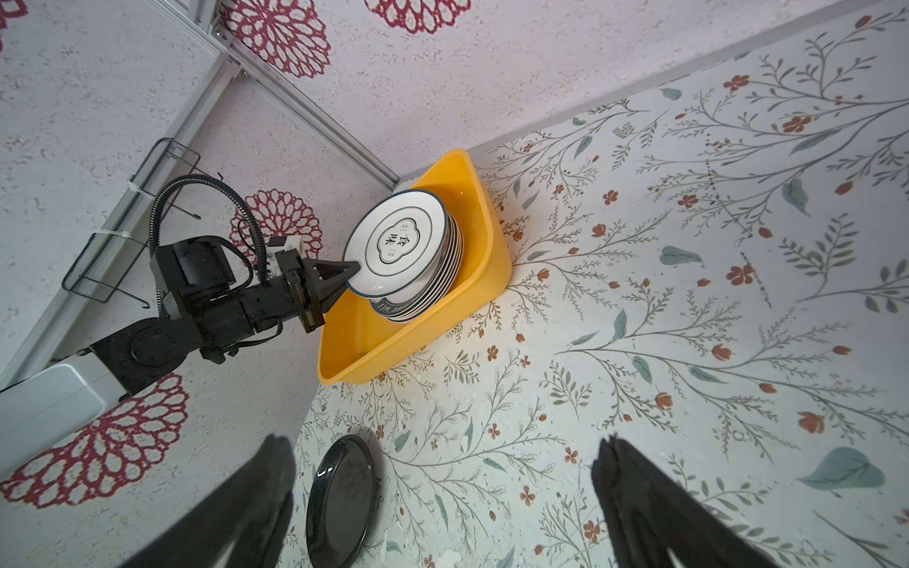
- How much space is there between your fingertips and the yellow plastic bin seen at (374, 353), in cm?
= 33.5
- what move, relative to the hand itself, reaches the smaller glossy black plate seen at (342, 495)
(Unit: cm)
= 14.8 to the left; 36.4 down; 20.4 forward
